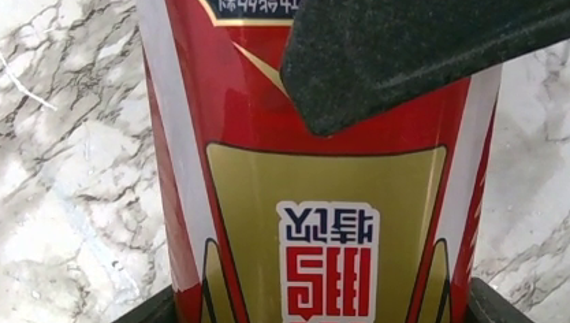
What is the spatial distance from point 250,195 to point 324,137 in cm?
1.6

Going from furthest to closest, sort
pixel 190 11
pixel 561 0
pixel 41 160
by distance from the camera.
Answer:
pixel 41 160, pixel 190 11, pixel 561 0

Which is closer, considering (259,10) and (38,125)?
(259,10)

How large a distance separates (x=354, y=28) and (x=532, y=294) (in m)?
0.270

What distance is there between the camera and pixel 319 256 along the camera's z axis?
0.099 meters

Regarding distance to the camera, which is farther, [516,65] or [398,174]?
[516,65]

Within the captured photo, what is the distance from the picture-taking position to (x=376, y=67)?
0.081 meters

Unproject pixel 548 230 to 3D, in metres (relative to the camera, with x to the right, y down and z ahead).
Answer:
(0.145, 0.038, 0.310)

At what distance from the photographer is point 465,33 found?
7.7 cm

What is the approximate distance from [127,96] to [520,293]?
23.1 cm

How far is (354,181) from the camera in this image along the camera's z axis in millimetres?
95

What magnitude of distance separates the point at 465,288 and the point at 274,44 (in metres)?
0.062

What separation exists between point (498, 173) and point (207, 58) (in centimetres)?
25.6

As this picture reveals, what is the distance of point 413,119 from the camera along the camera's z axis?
94mm

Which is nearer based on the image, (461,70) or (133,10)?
(461,70)

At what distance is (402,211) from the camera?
98 millimetres

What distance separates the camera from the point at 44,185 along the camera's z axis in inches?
12.12

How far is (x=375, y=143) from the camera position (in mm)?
94

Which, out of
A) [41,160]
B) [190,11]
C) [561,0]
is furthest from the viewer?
[41,160]

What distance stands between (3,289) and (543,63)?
0.307m

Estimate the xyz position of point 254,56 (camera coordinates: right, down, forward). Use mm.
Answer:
(-4, -16, 92)

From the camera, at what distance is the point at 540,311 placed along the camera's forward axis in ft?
0.989

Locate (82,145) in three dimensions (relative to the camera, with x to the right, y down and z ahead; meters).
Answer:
(-0.100, -0.007, 0.312)
